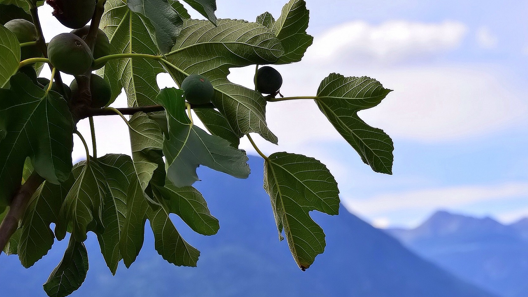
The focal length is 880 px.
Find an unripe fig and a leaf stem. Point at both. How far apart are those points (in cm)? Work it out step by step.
Unripe fig: pixel (72, 2), depth ≈ 75.3 cm
Leaf stem: pixel (122, 57), depth ≈ 75.6 cm
Offset in the image plane ≈ 6.3 cm
Depth offset = 75.6 - 75.3 = 0.3 cm
Straight-line distance = √(offset in the image plane² + depth offset²) = √(6.3² + 0.3²) = 6.3 cm
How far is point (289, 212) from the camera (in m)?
0.856
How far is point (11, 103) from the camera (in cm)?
69.5
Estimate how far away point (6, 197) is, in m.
0.722
